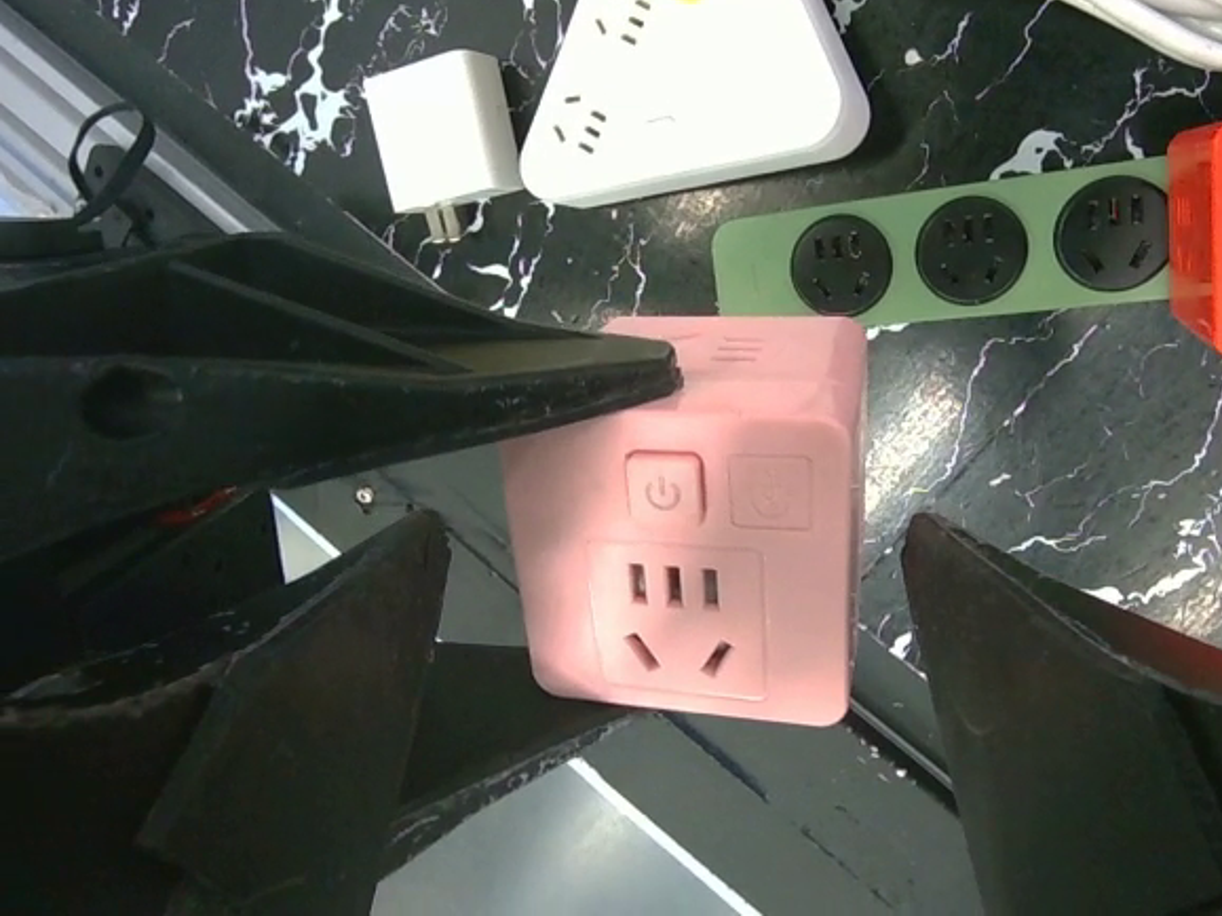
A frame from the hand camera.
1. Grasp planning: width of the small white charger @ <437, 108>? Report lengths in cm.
The small white charger @ <437, 108> measures 5.7 centimetres across.
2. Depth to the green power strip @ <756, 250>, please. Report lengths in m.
The camera sees the green power strip @ <756, 250> at a depth of 0.308 metres.
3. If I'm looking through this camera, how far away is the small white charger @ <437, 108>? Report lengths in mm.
The distance between the lens and the small white charger @ <437, 108> is 338 millimetres.
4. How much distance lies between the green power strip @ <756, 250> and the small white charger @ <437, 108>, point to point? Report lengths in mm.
The Euclidean distance from the green power strip @ <756, 250> to the small white charger @ <437, 108> measures 146 millimetres.
